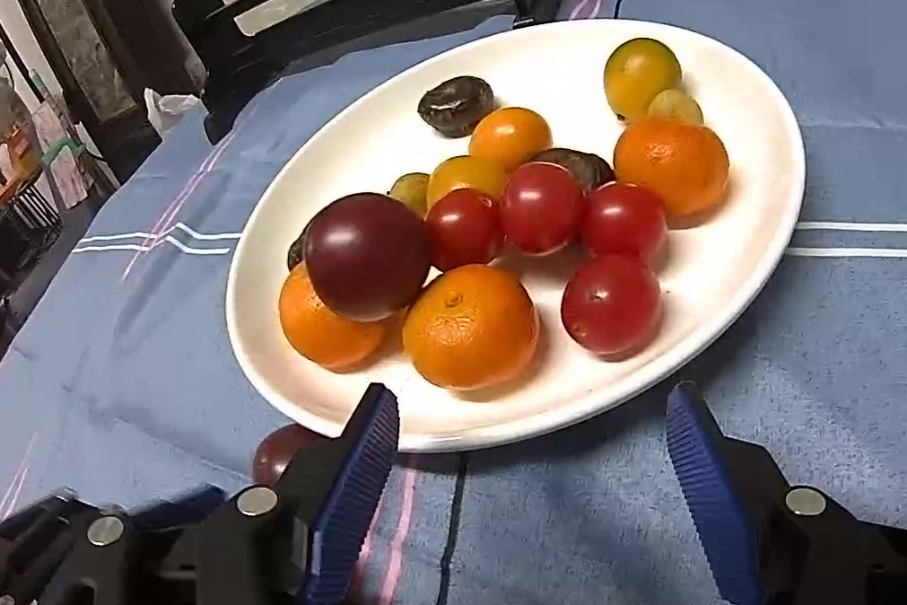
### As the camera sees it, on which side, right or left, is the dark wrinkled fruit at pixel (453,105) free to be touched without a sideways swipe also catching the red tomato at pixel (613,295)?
left

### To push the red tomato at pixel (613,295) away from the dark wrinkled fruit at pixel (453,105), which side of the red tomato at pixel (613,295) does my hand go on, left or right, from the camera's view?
left

